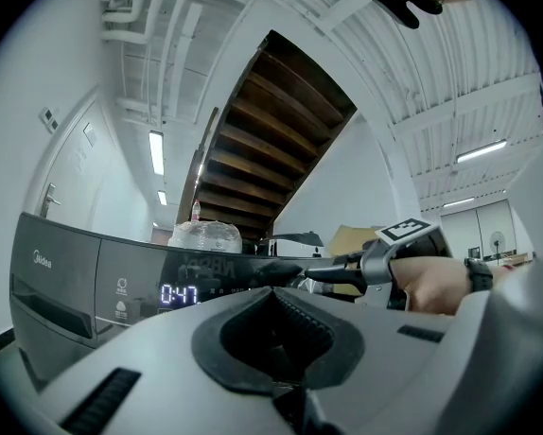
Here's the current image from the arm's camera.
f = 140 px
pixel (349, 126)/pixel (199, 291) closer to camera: Pixel (199, 291).
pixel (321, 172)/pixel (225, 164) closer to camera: Pixel (225, 164).
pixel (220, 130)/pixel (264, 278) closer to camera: Pixel (264, 278).
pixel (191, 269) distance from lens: 5.6in.
